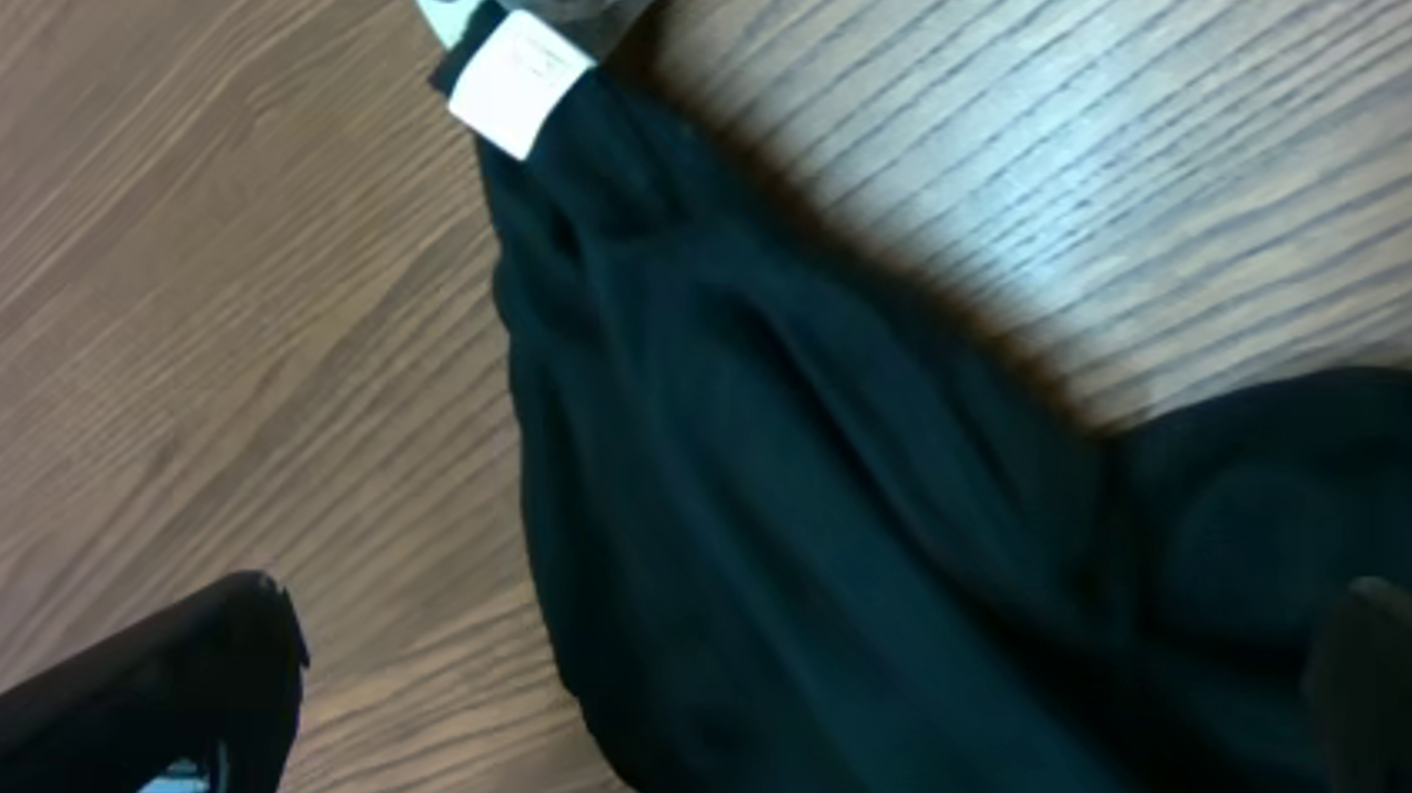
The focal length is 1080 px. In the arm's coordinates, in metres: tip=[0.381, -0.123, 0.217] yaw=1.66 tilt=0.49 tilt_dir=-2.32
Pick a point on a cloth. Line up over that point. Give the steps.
Cloth: at (934, 614)
Where the gripper would land: (1074, 314)
Offset right in the picture ≈ -0.034 m
Offset up in the picture ≈ -0.084 m
Picture right, in the arm's axes = (cos(yaw), sin(yaw)) = (cos(1.66), sin(1.66)) = (-0.089, 0.996)
Picture up, in the arm's axes = (-sin(yaw), cos(yaw)) = (-0.996, -0.089)
Move = offset right * picture right + offset up * picture up = -0.034 * (-0.089, 0.996) + (-0.084) * (-0.996, -0.089) = (0.087, -0.026) m
New position = tip + move = (0.381, -0.123) + (0.087, -0.026) = (0.468, -0.149) m
Length of the move = sqrt(0.087^2 + (-0.026)^2) = 0.091 m
Already lined up (within 0.02 m)? 0.091 >= 0.02, so no
